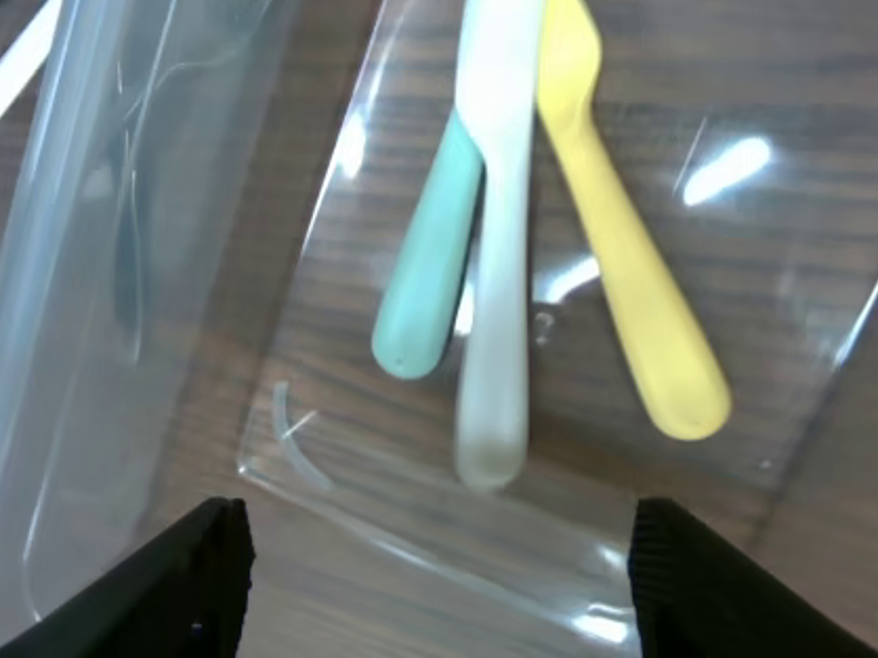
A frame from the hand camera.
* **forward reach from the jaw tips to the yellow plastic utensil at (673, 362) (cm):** 8.8
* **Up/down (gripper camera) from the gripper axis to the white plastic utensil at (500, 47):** up
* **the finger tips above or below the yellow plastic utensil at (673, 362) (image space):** below
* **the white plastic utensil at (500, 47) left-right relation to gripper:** right
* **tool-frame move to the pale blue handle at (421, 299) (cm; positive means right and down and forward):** (-0.4, 2.3, 11.8)
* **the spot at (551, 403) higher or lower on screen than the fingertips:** higher
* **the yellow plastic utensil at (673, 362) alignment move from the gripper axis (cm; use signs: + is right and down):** (6.5, 2.7)
